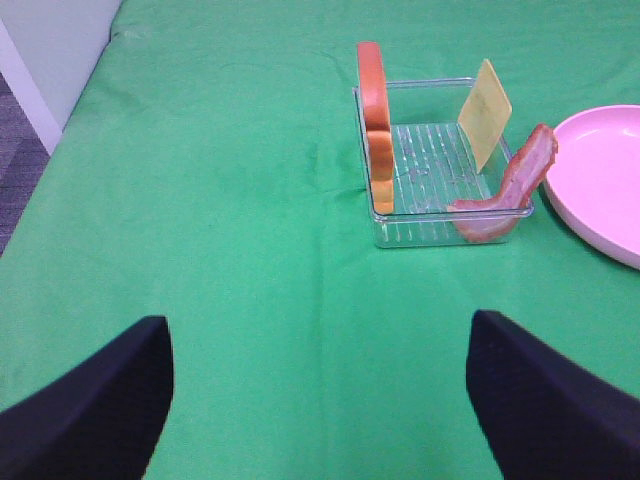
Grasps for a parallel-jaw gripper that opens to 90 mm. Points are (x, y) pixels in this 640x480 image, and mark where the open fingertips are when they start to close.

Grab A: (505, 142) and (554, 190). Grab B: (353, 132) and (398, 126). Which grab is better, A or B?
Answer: B

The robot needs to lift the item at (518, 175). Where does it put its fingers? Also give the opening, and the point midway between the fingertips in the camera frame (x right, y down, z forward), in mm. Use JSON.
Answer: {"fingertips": [[455, 146], [561, 165]], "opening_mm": 86, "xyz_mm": [160, -52, 420]}

